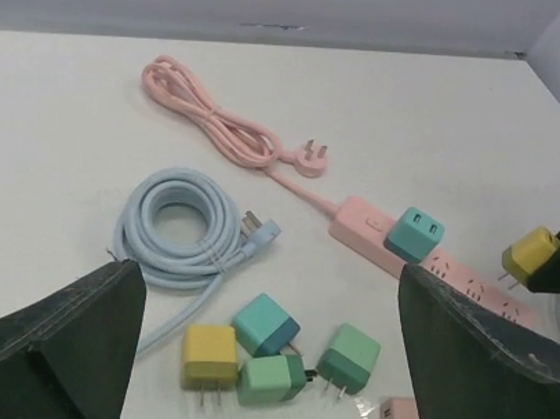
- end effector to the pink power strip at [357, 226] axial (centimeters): 24.7
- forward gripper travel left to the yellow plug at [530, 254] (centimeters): 17.6
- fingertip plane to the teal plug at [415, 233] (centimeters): 22.1
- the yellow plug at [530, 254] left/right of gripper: right
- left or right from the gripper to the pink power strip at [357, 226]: right
